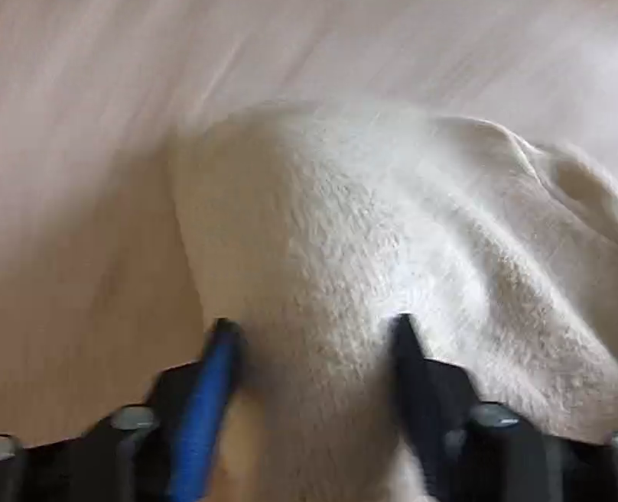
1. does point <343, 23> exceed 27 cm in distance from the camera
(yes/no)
yes
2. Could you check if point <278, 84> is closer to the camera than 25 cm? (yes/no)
no
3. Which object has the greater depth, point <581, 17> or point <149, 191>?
point <581, 17>
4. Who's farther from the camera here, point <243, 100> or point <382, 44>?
point <382, 44>
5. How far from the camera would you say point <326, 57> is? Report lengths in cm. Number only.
44.1
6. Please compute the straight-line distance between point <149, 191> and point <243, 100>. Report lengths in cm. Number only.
12.5
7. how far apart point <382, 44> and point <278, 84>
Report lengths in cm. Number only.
16.3
